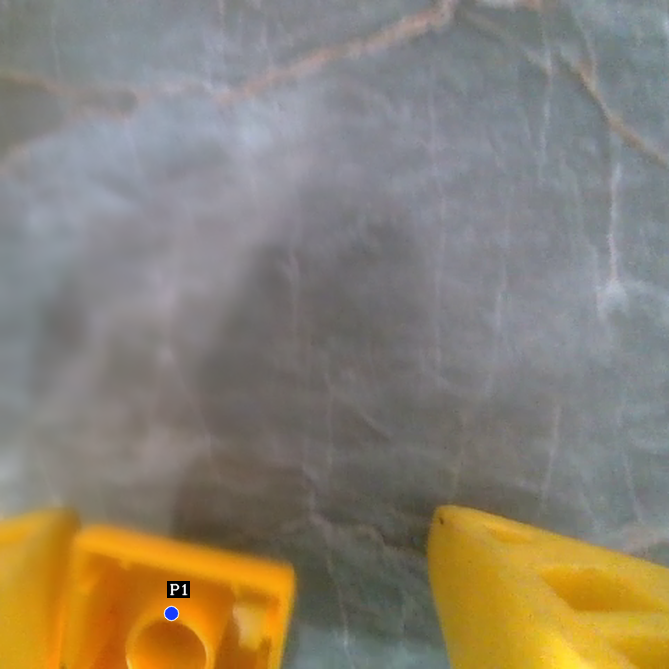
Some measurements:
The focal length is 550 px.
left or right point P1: Left
